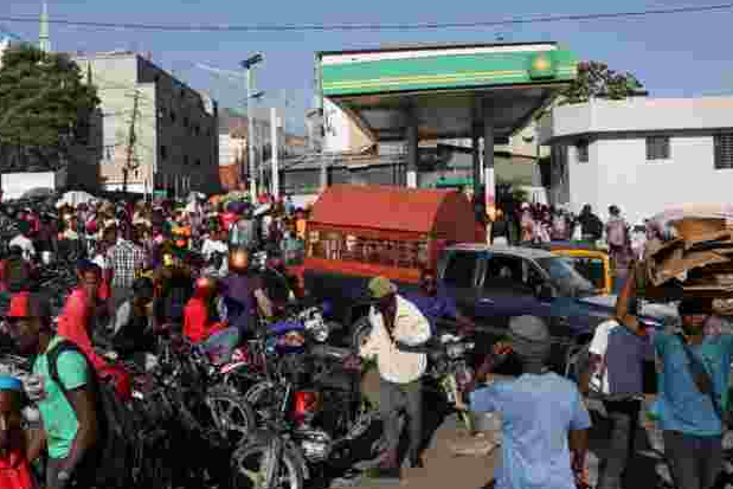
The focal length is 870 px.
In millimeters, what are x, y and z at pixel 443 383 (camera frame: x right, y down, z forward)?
(863, 1565, 10020)

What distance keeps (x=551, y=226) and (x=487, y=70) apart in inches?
258

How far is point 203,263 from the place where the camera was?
14.9 metres

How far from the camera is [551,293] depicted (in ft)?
37.1

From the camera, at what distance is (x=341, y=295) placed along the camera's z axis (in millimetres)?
14405

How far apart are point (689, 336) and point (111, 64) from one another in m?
61.2

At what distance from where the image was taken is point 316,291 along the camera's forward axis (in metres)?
15.0

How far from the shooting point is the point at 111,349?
7262 mm

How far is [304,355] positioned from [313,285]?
22.7ft

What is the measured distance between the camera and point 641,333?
253 inches

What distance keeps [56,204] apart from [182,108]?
40849mm

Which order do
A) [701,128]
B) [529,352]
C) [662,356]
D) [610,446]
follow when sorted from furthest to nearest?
[701,128] → [610,446] → [662,356] → [529,352]

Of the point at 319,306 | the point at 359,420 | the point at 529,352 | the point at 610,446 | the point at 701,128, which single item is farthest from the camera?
the point at 701,128

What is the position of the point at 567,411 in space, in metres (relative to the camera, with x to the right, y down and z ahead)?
(1.05, 0.87, 4.69)

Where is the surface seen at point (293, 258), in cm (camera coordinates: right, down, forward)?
(-158, 30, 1860)

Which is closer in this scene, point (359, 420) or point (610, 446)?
point (610, 446)

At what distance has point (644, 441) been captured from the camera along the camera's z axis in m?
9.13

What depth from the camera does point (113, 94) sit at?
61573mm

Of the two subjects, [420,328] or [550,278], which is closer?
[420,328]

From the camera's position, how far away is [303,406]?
25.0 feet

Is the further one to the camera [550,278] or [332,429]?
[550,278]

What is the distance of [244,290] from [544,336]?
19.5ft

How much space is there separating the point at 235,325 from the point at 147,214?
659 inches
